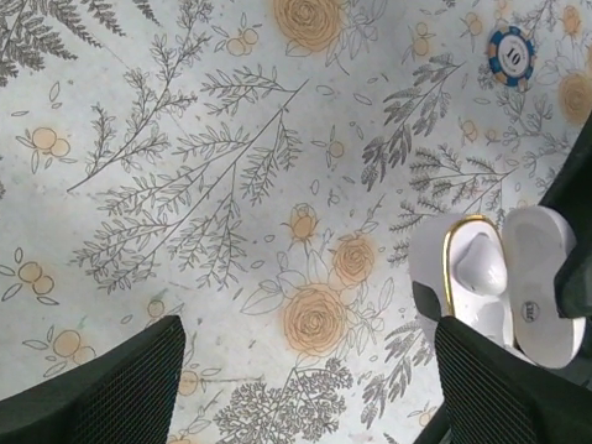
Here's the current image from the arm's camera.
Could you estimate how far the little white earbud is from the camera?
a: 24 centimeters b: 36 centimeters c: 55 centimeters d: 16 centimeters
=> d: 16 centimeters
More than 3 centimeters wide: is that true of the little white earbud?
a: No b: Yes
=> a: No
